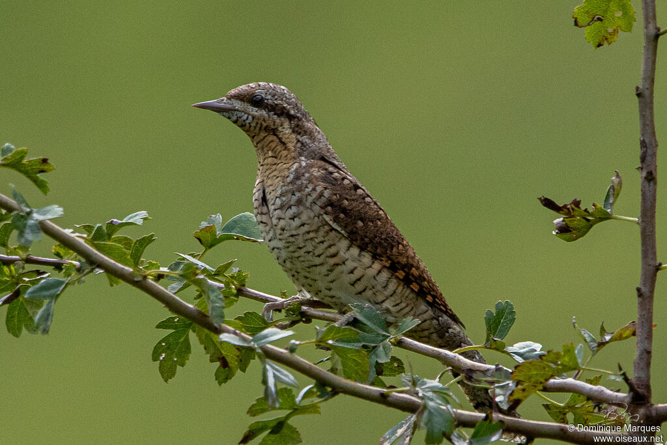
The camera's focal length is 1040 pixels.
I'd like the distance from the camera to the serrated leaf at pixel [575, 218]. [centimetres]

~40.1 centimeters.

